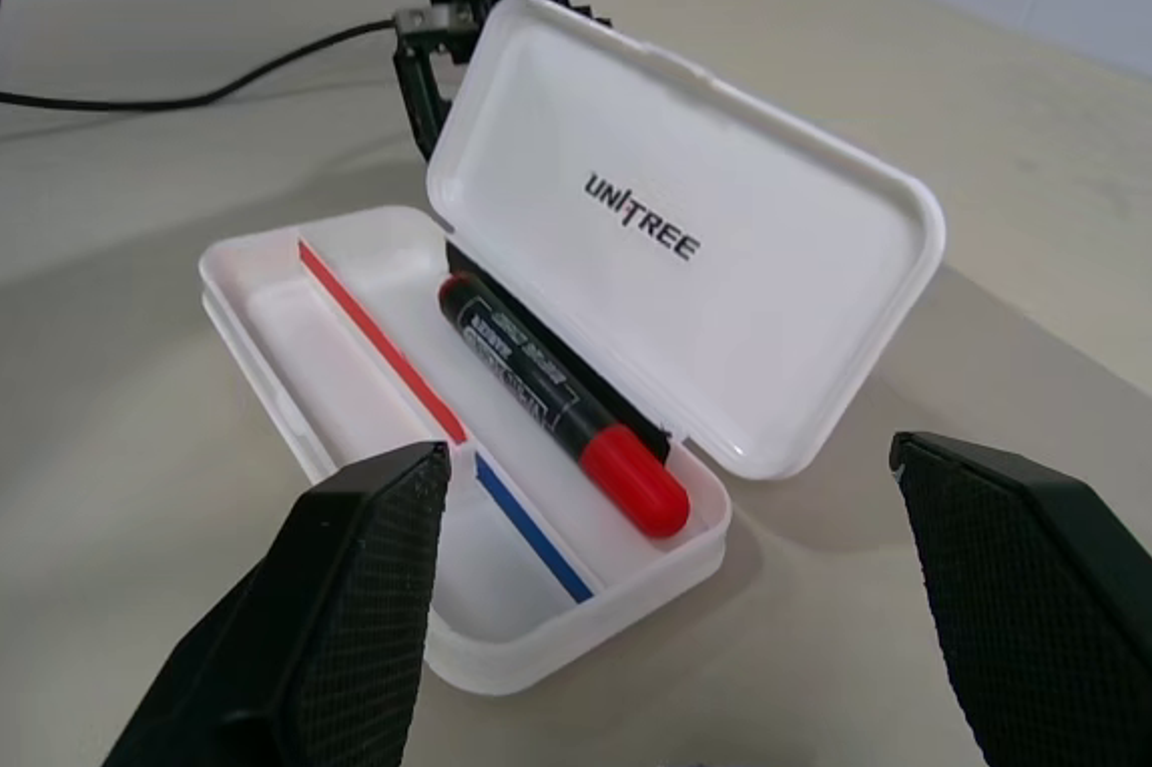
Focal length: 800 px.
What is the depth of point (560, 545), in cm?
18.8
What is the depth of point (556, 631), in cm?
15.7
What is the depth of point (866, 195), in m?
0.174
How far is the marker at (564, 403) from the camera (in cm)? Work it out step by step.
True size ≈ 1.4 cm
Opposite edges: (542, 425), (581, 388)
Size in the image = sqrt((581 - 542)^2 + (425 - 388)^2) = 54 px
Depth = focal length * true size / size in the image = 800 * 1.4 / 54 = 20.7 cm
